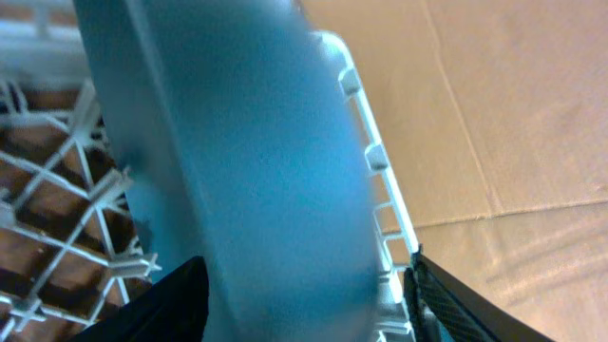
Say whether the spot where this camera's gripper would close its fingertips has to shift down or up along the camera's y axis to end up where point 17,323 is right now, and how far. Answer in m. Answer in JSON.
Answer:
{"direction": "down", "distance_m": 0.060}

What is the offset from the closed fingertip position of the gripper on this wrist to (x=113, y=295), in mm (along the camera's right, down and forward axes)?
(-135, 56, 125)

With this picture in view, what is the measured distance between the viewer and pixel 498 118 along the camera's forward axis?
33.7 centimetres

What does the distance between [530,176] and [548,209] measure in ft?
0.128

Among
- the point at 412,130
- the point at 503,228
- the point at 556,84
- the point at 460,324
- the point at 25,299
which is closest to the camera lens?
the point at 460,324

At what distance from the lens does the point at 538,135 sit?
0.315 metres

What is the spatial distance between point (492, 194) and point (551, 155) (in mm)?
71

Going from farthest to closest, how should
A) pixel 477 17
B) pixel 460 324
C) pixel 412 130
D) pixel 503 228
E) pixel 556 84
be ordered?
pixel 412 130 > pixel 503 228 > pixel 477 17 > pixel 556 84 > pixel 460 324

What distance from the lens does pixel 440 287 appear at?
7.2 cm

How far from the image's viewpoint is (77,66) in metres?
0.221

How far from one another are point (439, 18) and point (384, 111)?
5.09 inches

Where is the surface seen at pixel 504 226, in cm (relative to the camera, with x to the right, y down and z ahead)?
(23.8, 6.7, 35.7)

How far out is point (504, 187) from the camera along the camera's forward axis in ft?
1.141

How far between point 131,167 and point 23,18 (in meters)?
0.110

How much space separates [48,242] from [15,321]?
4.8 cm

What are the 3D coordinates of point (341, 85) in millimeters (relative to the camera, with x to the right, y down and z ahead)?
(49, -102, 371)

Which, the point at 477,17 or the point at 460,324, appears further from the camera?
the point at 477,17

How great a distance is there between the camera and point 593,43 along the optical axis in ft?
0.892

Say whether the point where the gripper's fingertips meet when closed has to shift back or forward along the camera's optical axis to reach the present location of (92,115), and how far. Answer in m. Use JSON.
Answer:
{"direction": "forward", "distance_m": 0.111}

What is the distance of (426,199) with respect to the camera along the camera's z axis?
1.364 feet

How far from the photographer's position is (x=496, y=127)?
340 millimetres

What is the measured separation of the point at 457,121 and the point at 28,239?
0.417 meters

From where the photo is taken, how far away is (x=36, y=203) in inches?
8.17

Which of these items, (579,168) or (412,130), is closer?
(579,168)

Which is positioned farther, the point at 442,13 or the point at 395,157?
the point at 395,157

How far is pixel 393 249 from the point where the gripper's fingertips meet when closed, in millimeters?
317

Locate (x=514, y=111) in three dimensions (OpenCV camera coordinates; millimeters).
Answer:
(227, -62, 325)
